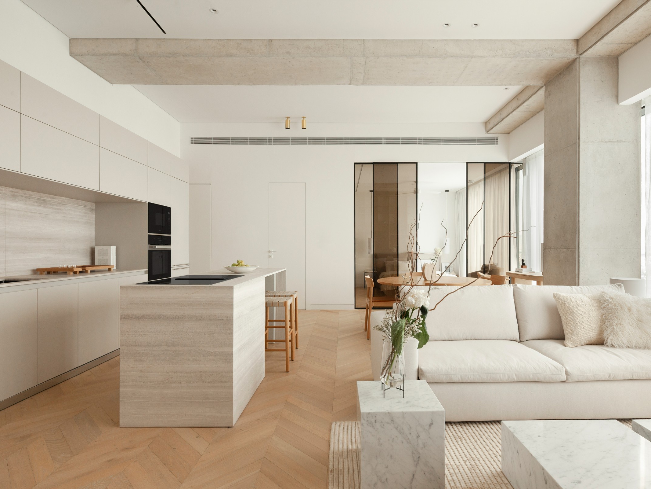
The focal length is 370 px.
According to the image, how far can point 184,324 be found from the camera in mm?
2364

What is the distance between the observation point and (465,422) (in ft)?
7.76

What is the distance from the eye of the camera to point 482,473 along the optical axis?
6.01ft

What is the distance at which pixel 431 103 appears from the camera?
547 centimetres

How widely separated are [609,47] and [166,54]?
4261 mm

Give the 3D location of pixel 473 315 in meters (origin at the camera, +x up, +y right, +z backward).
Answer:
(-0.55, 1.15, -2.86)

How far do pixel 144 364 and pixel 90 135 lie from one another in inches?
95.1

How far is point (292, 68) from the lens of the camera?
3928mm

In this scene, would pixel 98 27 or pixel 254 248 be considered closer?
pixel 98 27

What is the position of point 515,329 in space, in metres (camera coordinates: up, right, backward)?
(-0.66, 1.49, -2.86)

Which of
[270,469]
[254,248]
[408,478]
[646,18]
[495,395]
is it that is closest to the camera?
[408,478]

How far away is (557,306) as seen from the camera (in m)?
2.84

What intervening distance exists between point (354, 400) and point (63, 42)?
165 inches

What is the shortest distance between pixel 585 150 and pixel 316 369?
11.1 ft

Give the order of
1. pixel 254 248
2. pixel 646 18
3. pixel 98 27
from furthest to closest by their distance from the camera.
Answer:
pixel 254 248 → pixel 98 27 → pixel 646 18

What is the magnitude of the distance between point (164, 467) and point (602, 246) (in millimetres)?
4109

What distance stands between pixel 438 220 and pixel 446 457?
1012cm

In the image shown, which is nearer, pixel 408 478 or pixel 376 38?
pixel 408 478

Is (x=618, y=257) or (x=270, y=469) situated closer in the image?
(x=270, y=469)

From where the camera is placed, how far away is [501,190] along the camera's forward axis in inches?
257

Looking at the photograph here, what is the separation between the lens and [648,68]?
10.7 ft

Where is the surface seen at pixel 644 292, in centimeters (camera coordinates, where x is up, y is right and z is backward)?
(-42, 277, -315)

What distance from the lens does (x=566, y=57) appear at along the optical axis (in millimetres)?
3633
